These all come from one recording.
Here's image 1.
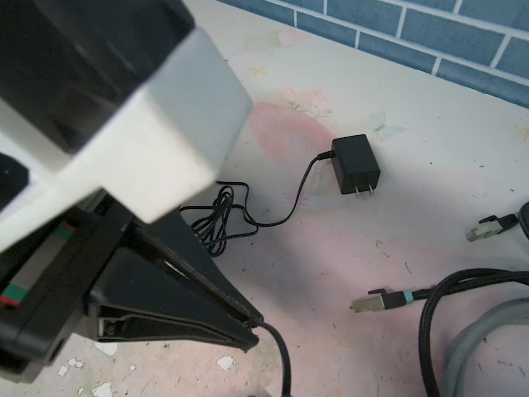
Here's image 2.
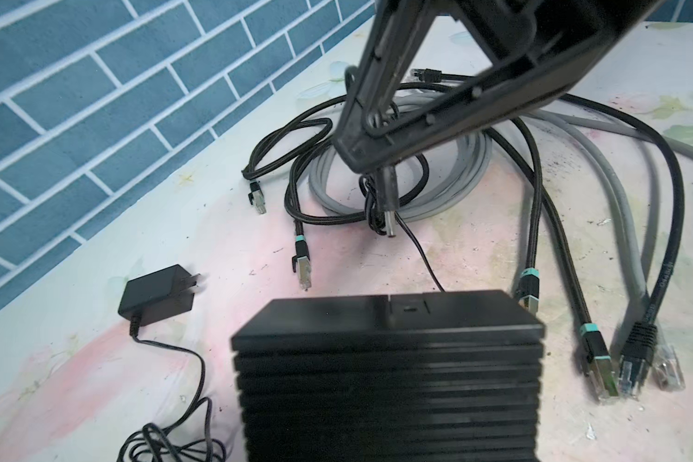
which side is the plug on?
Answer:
Right.
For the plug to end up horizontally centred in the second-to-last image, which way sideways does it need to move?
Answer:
Left.
